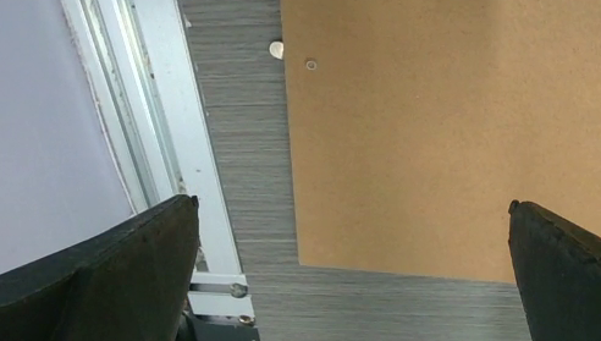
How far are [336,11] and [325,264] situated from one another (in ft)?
0.465

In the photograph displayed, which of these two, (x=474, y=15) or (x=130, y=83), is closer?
(x=474, y=15)

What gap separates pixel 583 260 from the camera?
9.3 cm

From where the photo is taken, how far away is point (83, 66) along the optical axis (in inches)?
12.17

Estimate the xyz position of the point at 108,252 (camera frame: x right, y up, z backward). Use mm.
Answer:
(-35, -15, -104)

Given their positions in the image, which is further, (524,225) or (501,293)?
(501,293)

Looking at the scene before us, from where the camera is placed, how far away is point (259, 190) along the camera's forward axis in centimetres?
27.6

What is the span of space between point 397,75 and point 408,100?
0.52 inches

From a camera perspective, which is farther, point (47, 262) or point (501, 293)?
point (501, 293)

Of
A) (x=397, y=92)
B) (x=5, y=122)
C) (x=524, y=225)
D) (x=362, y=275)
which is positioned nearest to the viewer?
(x=524, y=225)

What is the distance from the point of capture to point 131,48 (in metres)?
0.271

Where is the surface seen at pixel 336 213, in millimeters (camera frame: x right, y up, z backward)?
(19, -22, -272)

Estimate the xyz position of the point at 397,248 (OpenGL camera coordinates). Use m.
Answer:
(0.052, -0.041, -0.278)

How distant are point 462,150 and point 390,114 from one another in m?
0.038

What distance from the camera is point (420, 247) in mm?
274

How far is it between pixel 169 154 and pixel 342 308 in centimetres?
13.4

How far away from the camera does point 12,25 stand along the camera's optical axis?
0.265m

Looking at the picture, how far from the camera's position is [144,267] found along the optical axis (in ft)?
0.384

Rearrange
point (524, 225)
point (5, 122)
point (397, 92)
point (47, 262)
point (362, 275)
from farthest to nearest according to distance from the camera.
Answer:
point (362, 275) > point (5, 122) > point (397, 92) > point (524, 225) > point (47, 262)

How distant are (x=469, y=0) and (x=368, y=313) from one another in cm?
19.0

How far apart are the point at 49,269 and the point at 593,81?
0.204 metres

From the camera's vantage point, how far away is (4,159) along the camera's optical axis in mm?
266

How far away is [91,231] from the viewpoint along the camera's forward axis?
32.8cm
